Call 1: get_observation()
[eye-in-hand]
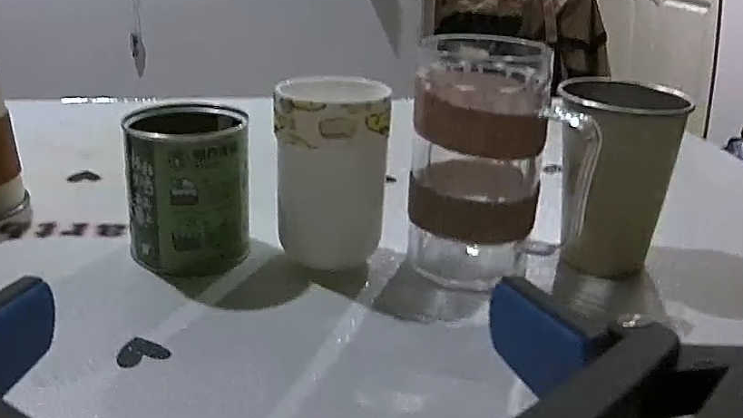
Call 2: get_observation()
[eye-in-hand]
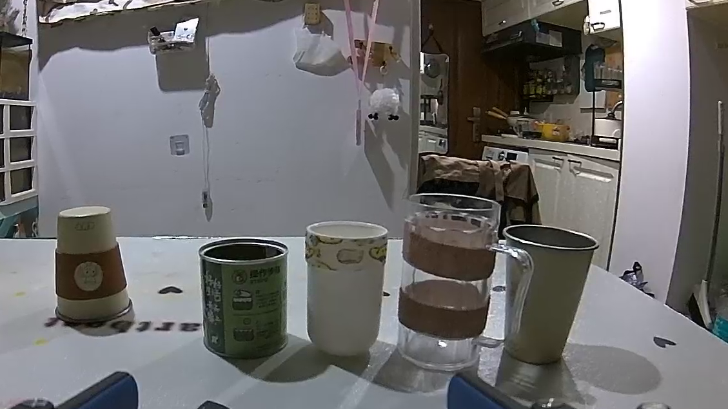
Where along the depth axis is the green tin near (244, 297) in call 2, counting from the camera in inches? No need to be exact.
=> That's 14 inches.
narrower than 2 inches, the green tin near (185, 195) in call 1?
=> Nope
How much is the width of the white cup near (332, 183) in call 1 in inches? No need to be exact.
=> About 2 inches, judging by the image.
